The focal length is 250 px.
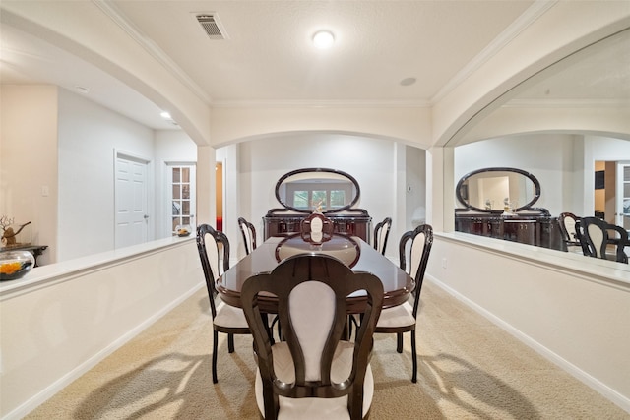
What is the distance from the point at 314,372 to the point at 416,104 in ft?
12.0

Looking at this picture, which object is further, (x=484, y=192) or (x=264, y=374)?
(x=484, y=192)

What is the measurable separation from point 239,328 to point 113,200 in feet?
12.8

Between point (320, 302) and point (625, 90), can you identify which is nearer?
point (320, 302)

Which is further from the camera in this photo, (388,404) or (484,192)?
(484,192)

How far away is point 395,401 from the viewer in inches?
58.9

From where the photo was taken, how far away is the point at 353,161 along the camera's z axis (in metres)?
5.24

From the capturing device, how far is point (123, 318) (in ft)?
6.97

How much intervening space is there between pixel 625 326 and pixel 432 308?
58.6 inches

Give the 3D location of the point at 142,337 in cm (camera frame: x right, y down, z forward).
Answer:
(-150, 111, 220)

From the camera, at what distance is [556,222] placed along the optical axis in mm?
4285

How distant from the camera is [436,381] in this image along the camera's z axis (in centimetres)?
167

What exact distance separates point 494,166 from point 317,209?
343 centimetres

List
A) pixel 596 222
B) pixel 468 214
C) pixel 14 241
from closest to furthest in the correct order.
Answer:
pixel 596 222 → pixel 14 241 → pixel 468 214

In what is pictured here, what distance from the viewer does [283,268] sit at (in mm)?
791

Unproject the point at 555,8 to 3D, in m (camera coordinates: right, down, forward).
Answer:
(1.69, -1.42, 1.78)

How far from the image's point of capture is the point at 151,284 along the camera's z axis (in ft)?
8.18

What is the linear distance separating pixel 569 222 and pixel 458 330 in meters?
2.27

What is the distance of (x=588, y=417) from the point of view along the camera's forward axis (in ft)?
4.58

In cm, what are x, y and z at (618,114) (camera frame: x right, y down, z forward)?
(264, -83, 221)

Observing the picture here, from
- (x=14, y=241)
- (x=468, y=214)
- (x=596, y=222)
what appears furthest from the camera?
(x=468, y=214)

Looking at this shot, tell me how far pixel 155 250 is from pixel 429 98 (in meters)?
3.83

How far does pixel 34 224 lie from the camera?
126 inches
